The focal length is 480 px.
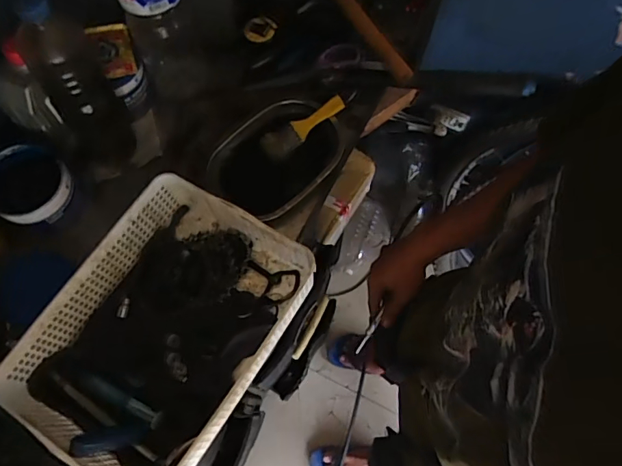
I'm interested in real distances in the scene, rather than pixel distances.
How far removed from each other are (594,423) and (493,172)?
3.760 feet

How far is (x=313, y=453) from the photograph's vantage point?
1.331 metres

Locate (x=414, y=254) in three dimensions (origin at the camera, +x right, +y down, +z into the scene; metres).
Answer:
(0.143, 0.030, 0.655)

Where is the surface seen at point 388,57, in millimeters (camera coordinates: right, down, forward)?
(120, -273, 741)

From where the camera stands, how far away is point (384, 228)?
5.182ft

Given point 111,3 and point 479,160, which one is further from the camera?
point 479,160

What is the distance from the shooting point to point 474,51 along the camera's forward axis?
100.0 centimetres

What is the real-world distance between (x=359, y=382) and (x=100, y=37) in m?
1.093

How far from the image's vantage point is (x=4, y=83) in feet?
1.959

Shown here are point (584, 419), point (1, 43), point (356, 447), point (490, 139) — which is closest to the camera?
point (584, 419)

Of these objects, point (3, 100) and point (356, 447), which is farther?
point (356, 447)

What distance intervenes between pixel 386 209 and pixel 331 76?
0.854 m

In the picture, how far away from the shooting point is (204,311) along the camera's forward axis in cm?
61.0

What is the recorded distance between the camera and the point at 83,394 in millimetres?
580

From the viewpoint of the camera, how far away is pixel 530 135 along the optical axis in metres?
1.125

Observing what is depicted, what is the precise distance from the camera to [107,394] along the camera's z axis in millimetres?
578

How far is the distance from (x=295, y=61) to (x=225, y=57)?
12.4 cm

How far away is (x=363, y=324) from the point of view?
1.455m

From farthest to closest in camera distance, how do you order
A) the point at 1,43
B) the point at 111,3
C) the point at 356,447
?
the point at 356,447 > the point at 111,3 > the point at 1,43

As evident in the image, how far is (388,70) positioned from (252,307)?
435mm

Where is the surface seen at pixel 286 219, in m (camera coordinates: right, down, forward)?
(-0.035, -0.018, 0.682)

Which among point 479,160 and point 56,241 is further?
point 479,160

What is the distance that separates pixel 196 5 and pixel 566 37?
734mm
